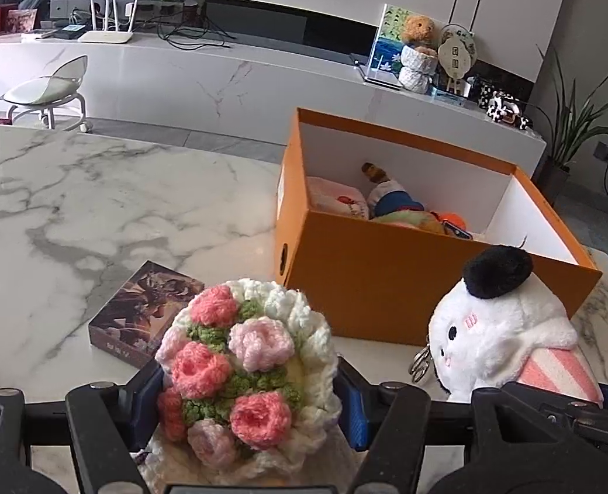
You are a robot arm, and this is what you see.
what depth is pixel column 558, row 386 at Around 0.16 m
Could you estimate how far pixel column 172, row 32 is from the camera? Around 1.52 m
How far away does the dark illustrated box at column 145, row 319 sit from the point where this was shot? Around 0.30 m
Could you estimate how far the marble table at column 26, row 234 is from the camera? Around 0.37 m
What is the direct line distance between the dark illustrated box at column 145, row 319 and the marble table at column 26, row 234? Around 0.19 m
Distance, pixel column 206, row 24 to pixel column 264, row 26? Around 0.23 m
